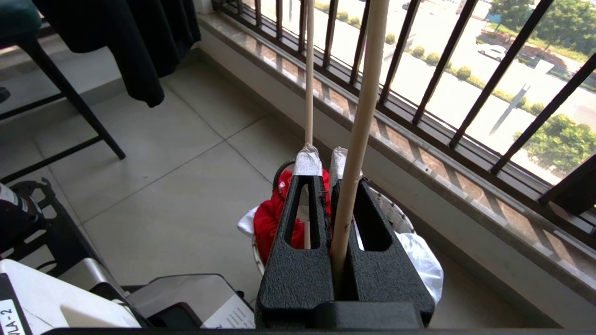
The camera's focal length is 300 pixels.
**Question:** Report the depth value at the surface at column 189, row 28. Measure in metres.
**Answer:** It's 0.754 m away.

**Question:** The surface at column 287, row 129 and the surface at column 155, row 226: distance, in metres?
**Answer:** I get 0.638 m.

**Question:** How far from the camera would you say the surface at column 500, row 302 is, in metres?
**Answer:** Somewhere near 0.898 m.

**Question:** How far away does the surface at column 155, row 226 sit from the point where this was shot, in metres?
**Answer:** I'd estimate 1.017 m.

